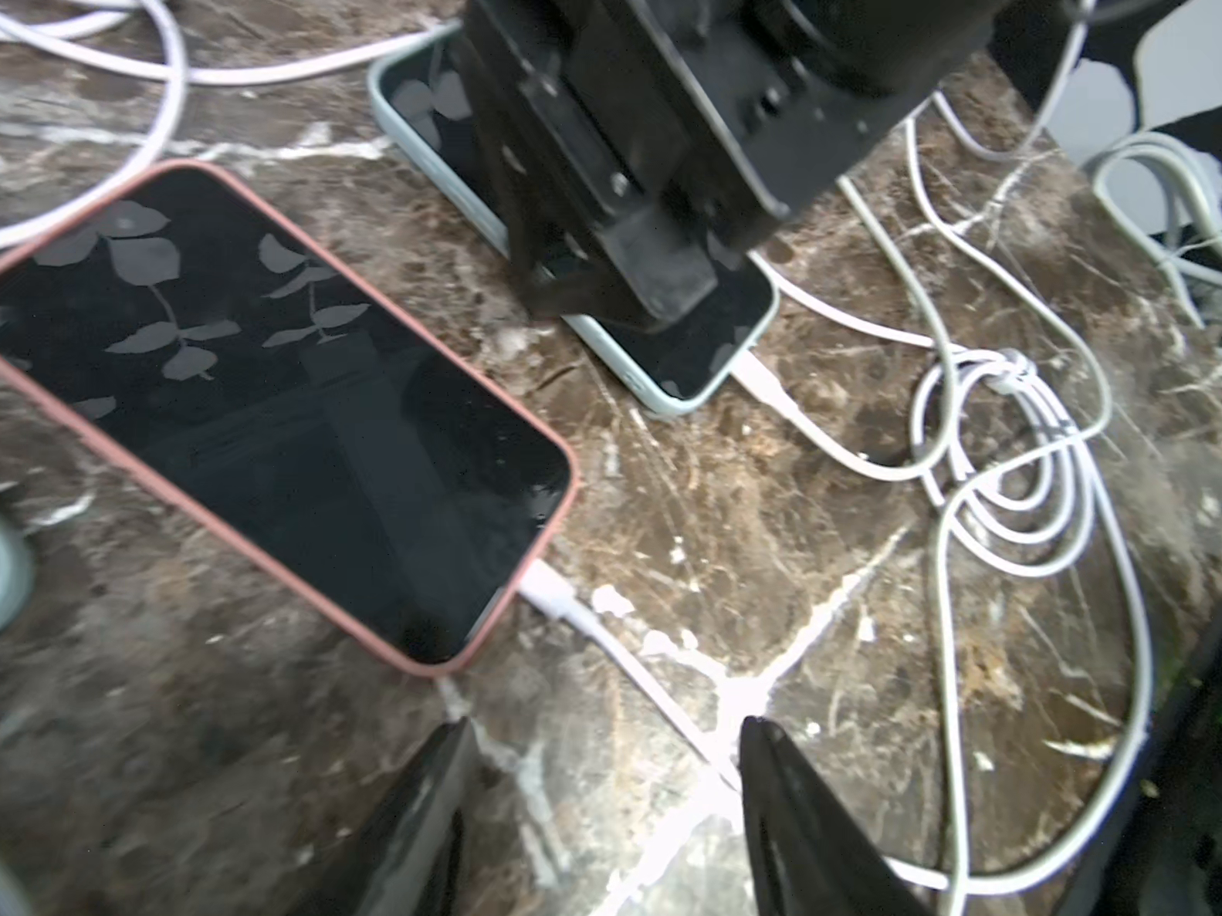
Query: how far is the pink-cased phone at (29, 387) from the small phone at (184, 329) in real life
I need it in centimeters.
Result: 3.5
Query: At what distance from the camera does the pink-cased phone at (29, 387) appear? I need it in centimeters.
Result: 12.8
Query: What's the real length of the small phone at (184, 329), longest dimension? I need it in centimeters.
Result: 15.4
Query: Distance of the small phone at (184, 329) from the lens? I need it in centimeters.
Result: 14.2
